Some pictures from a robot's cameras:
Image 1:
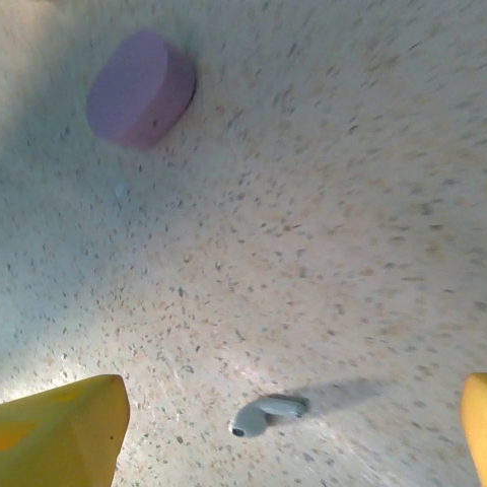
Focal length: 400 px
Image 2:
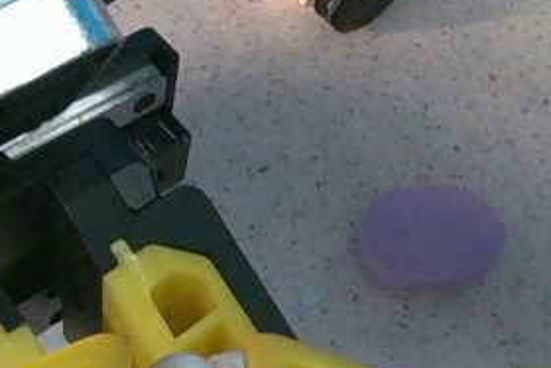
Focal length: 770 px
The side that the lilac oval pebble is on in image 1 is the left.
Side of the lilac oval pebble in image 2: right.
